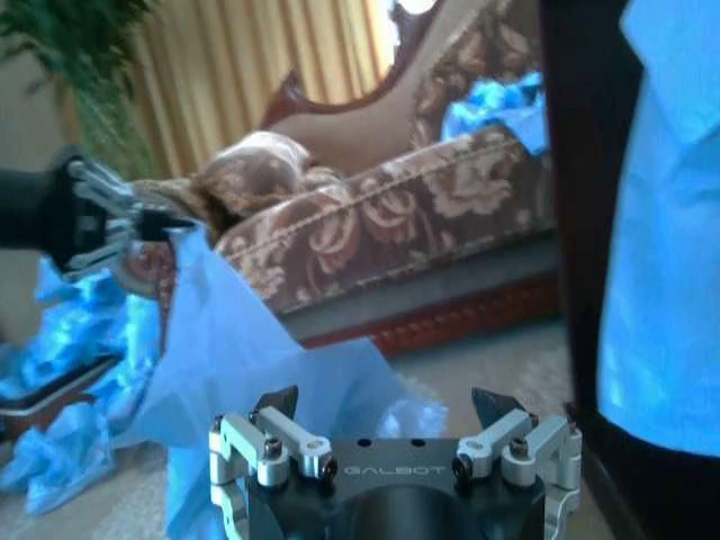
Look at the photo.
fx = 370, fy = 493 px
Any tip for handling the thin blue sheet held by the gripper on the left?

Keep a light pinch on it and move slowly so the thin sheet doesn't tear or snag.

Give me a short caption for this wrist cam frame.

Robot grippers and blue plastic in a living room

Tell me which of point [19, 465] and the sofa at [416, 215] is more distant from the lens. Reply in plain English.

I'd go with point [19, 465].

Depth ordering question: point [81, 70] in front of point [314, 302] relative to the camera?

nope

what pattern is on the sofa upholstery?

Floral

What's the camera's distance to point [46, 413]? Use m. Reply in plain English.

1.27m, roughly.

